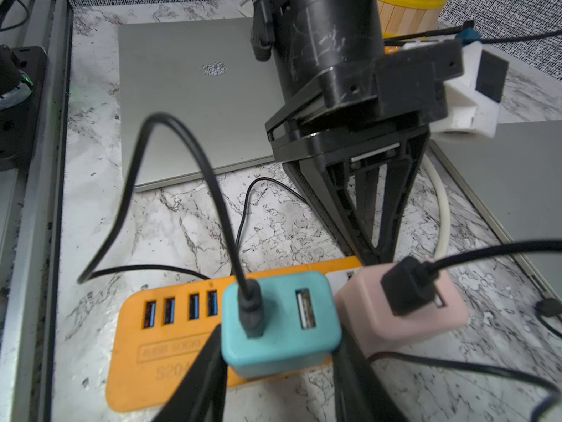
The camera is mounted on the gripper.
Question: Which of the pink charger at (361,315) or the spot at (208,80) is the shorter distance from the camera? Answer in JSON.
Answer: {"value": "pink charger at (361,315)"}

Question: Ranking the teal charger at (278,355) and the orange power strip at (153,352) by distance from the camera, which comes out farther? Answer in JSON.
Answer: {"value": "orange power strip"}

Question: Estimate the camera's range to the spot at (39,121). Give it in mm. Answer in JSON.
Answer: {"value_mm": 236}

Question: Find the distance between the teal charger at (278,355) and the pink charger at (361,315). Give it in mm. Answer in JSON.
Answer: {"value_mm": 37}

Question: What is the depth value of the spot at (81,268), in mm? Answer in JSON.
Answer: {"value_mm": 164}

